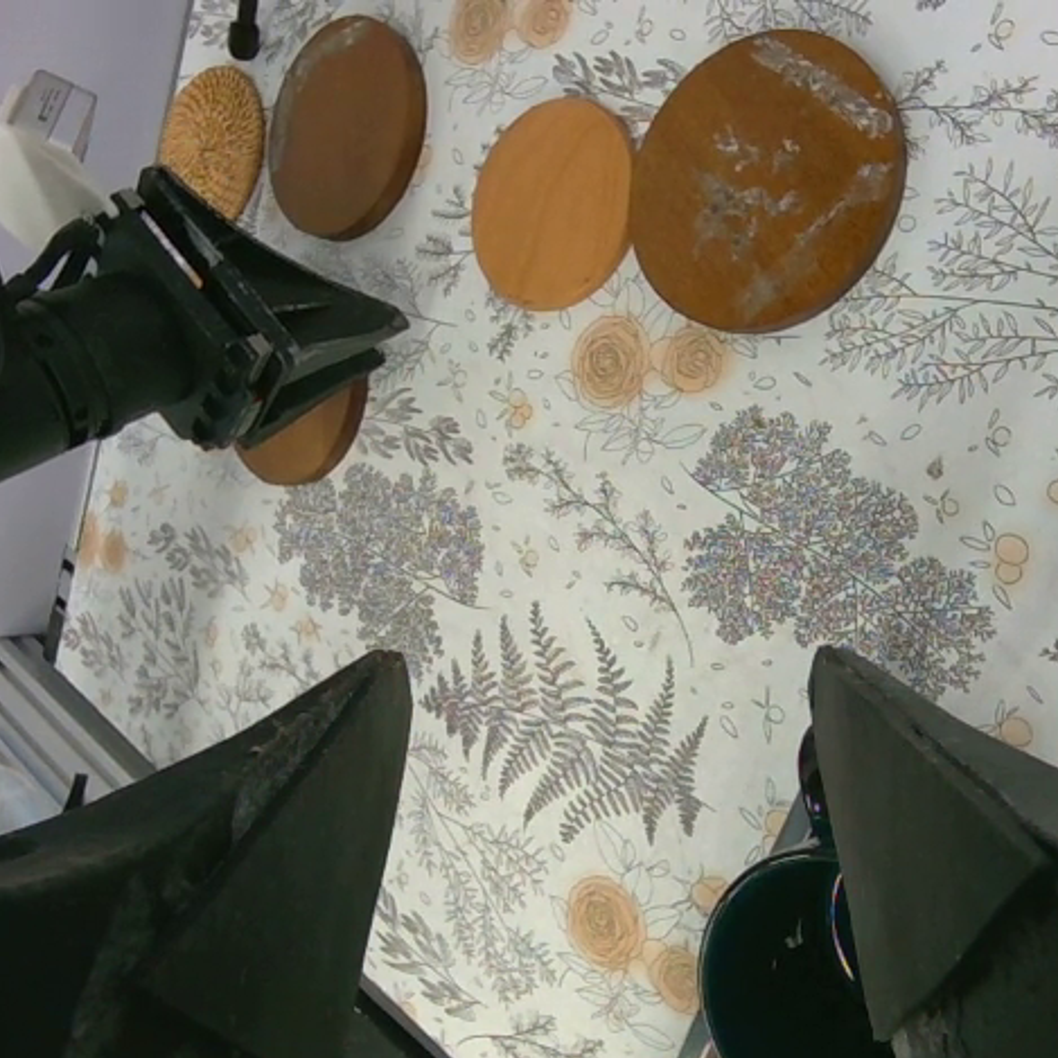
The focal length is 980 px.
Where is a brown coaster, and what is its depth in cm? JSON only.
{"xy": [768, 181], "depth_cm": 35.6}
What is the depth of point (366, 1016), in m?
0.50
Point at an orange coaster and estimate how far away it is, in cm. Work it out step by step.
Location: (553, 174)
Opposite edges: (551, 102), (551, 310)
Apparent span = 310 - 102 = 208 px
Real span: about 9.0 cm
Depth = focal length * real span / apparent span = 980 * 9.0 / 208 = 42.4 cm
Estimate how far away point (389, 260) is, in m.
0.49
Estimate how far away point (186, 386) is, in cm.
40.2
